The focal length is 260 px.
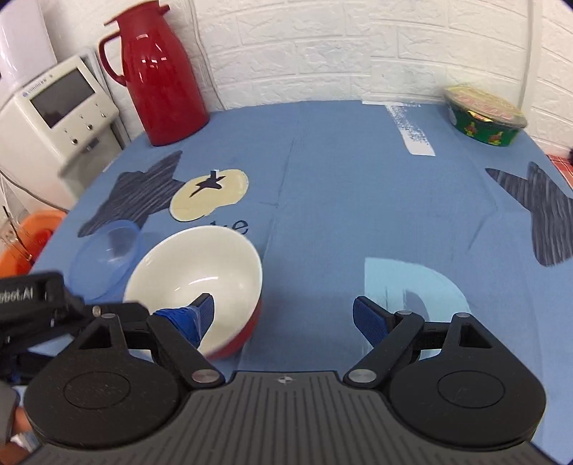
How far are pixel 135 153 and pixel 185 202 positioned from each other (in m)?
0.273

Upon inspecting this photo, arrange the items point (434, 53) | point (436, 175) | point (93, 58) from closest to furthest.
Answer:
point (436, 175), point (434, 53), point (93, 58)

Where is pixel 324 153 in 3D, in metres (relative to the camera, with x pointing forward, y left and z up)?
(0.348, -0.052, 0.108)

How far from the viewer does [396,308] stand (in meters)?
0.193

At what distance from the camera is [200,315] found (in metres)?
0.119

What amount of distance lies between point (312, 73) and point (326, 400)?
53.2cm

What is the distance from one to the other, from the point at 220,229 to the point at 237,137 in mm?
275

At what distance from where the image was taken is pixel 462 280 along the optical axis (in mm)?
195

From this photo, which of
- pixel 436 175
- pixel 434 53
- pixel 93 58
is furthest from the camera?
pixel 93 58

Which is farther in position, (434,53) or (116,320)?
(434,53)

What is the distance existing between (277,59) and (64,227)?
505 mm

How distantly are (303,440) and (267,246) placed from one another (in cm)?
22.1

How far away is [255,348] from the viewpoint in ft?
0.625

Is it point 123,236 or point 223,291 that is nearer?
point 223,291

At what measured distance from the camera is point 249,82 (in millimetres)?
483

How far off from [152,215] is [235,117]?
277mm

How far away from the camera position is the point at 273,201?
0.299m

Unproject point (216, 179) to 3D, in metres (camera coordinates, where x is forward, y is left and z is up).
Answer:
(0.349, 0.095, 0.073)

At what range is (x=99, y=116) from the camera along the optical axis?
47.8 centimetres

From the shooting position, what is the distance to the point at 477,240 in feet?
0.716

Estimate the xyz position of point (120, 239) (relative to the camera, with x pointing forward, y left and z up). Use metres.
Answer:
(0.283, 0.202, -0.007)

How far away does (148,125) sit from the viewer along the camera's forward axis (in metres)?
0.452

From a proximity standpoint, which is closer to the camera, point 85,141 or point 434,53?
point 434,53
